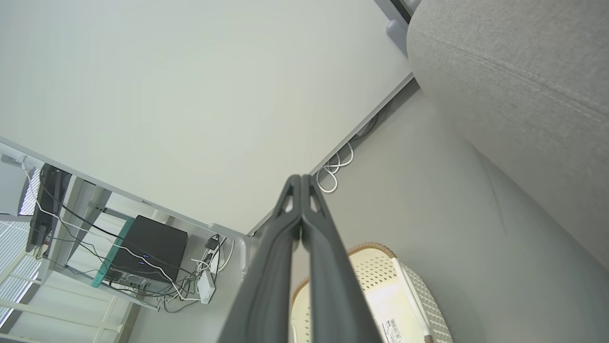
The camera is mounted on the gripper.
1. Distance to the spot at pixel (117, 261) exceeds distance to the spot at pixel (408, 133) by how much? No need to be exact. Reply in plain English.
It's 94 centimetres farther away.
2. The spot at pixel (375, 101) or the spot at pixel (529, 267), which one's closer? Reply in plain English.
Going with the spot at pixel (529, 267).
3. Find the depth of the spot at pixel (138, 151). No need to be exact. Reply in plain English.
The spot at pixel (138, 151) sits about 73 centimetres away.
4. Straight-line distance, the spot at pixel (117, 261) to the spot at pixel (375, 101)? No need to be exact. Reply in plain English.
approx 200 centimetres
